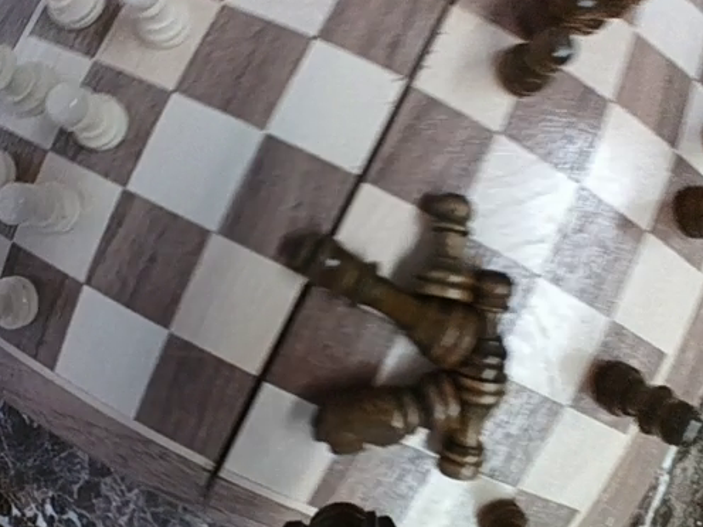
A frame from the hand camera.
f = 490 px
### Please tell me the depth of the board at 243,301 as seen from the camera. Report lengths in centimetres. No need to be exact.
13 centimetres

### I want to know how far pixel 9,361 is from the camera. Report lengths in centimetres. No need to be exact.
13 centimetres

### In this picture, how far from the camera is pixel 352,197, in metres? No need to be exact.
0.13 metres

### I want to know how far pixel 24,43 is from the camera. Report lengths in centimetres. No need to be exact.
12 centimetres

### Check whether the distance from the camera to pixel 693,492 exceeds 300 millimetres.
no

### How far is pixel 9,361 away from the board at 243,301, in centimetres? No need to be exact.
8 centimetres

